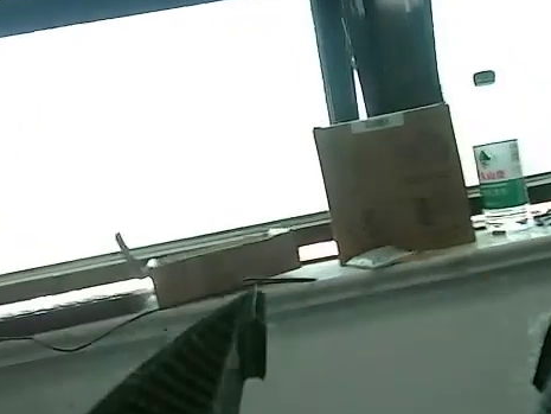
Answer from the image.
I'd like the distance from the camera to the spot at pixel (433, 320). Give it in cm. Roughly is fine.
64cm.
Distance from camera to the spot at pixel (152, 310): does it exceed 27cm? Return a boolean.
True
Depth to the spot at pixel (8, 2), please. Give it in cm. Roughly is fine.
92cm.
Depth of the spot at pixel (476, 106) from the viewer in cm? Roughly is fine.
90cm.
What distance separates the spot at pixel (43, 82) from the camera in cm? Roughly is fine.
97cm.
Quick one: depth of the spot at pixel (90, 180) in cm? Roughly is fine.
99cm.
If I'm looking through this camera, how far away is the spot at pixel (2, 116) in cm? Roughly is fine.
98cm.
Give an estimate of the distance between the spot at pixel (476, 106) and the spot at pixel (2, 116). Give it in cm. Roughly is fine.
83cm.
